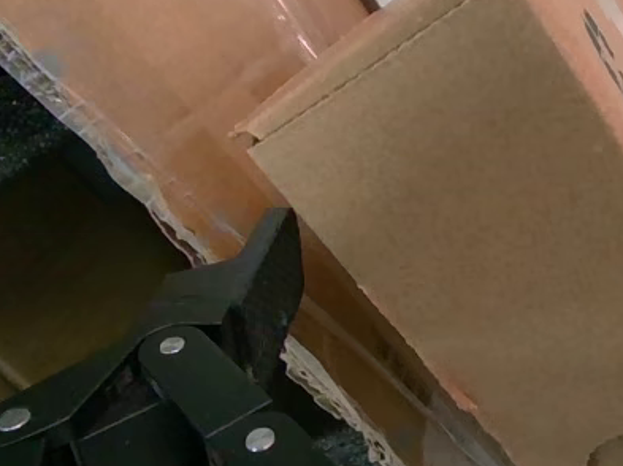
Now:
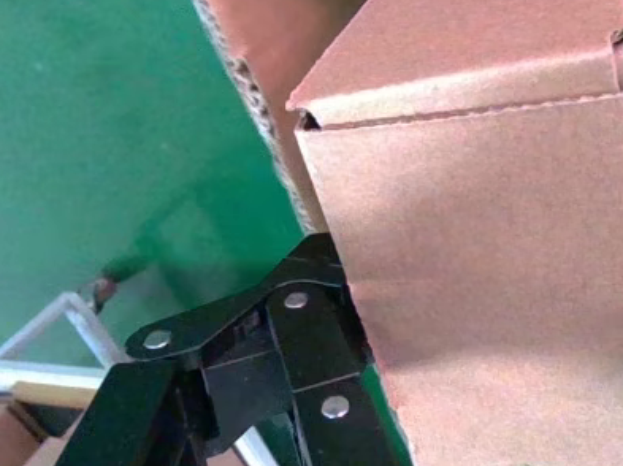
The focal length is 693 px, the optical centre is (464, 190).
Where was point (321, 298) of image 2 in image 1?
on the gripper
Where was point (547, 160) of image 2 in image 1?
moved
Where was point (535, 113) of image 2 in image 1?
moved
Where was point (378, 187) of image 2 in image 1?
moved
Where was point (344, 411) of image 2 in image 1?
on the gripper
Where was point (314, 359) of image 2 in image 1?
on the gripper
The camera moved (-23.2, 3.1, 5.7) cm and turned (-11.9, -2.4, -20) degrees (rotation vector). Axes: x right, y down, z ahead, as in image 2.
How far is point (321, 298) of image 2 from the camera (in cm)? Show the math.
Same point in image 1: it moves with the camera, so can't triangulate
Depth by eye ≈ 12.9 cm
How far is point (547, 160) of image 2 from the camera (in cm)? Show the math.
Same point in image 1: it moved, so can't triangulate
Depth by eye ≈ 10.6 cm
